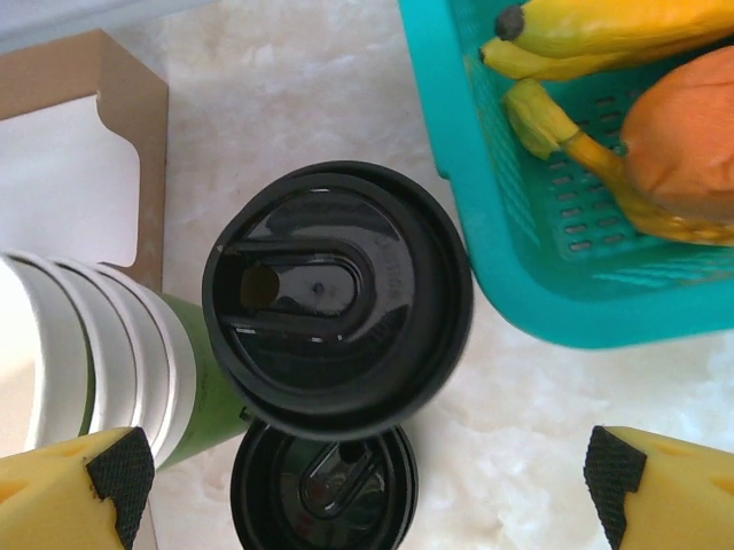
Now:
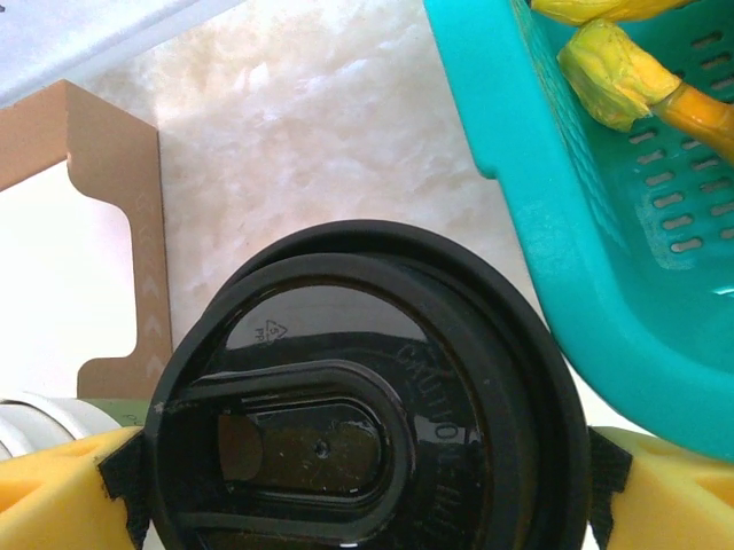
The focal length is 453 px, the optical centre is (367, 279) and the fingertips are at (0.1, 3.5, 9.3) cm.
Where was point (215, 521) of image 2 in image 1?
[242, 322]
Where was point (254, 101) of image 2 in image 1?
[257, 74]
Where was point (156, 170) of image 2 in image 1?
[164, 119]
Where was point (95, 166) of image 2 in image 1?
[118, 106]
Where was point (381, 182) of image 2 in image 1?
[355, 154]
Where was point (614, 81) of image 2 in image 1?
[535, 123]
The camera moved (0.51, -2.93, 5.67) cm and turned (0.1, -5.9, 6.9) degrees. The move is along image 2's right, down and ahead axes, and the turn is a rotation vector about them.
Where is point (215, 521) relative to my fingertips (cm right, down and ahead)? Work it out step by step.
Same point in image 1: (242, 322)
Lens distortion: small
Without the rotation = (242, 322) rotated by (-0.1, 5.9, -6.9) degrees = (297, 333)
Shift in y = 333 − 521 = -188 px
Pixels from centre = 333 − 279 = 54 px
Depth = (focal length × move down − pixels from centre × move ahead) ÷ shift = (453 × (-2.93) − 54 × 5.67) ÷ (-188) = (-1327.29 − 306.18) ÷ (-188) = -1633.47 ÷ (-188) = 8.7 cm
Right of the camera = (x − centre x) × depth ÷ focal length = (215 − 367) × 8.7 ÷ 453 = -2.9 cm
Down from the camera = (y − centre y) × depth ÷ focal length = (521 − 279) × 8.7 ÷ 453 = 4.6 cm
From the fingertips = (right, down, depth) − fingertips = (-2.9, 4.6, 8.7) − (0.1, 3.5, 9.3) = (-3.0, 1.1, -0.6) cm
Is that point where the fingertips would close? maybe
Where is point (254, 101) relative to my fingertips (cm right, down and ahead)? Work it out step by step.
Same point in image 1: (257, 74)
Lens distortion: small
Without the rotation = (257, 74) rotated by (-0.1, 5.9, -6.9) degrees = (282, 91)
Shift in x = 282 − 254 = 28 px
Pixels from centre = 282 − 367 = -85 px
Depth = (focal length × move right − pixels from centre × move ahead) ÷ shift = (453 × 0.51 − (-85) × 5.67) ÷ 28 = (231.03 − (-481.95)) ÷ 28 = 712.98 ÷ 28 = 25.5 cm
Right of the camera = (x − centre x) × depth ÷ focal length = (254 − 367) × 25.5 ÷ 453 = -6.4 cm
Down from the camera = (y − centre y) × depth ÷ focal length = (101 − 279) × 25.5 ÷ 453 = -10.0 cm
From the fingertips = (right, down, depth) − fingertips = (-6.4, -10.0, 25.5) − (0.1, 3.5, 9.3) = (-6.5, -13.5, 16.2) cm
Is that point where the fingertips would close? no
